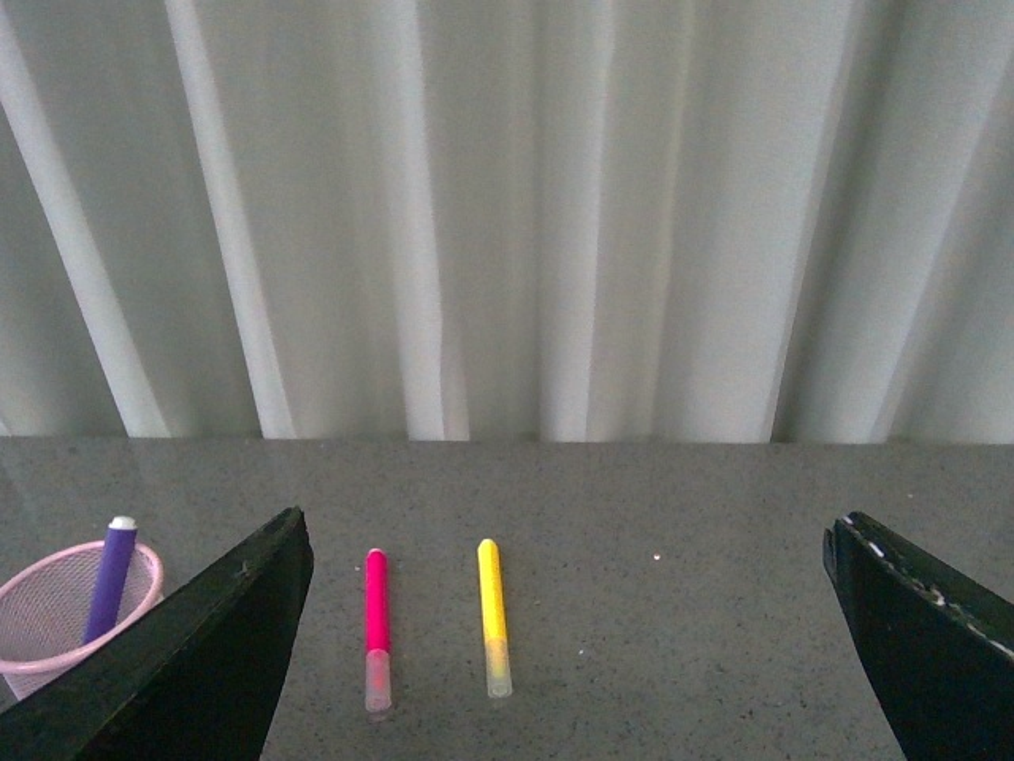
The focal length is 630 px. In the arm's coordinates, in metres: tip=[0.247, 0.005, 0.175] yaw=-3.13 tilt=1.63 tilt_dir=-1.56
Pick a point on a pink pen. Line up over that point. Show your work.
Pink pen: at (377, 627)
Going straight down, the gripper lands: below the image
Gap right in the image ≈ -0.105 m
Gap up in the image ≈ 0.231 m
Image right, in the arm's axes = (cos(yaw), sin(yaw)) = (cos(-3.13), sin(-3.13)) = (-1.000, -0.012)
Image up, in the arm's axes = (-sin(yaw), cos(yaw)) = (0.012, -1.000)
Move = gap right * image right + gap up * image up = -0.105 * (-1.000, -0.012) + 0.231 * (0.012, -1.000) = (0.108, -0.230) m
New position = tip + move = (0.247, 0.005) + (0.108, -0.230) = (0.355, -0.225) m
Distance to move = sqrt(0.108^2 + (-0.230)^2) = 0.254 m
Lined up before the move (within 0.02 m)? 0.254 >= 0.02, so no
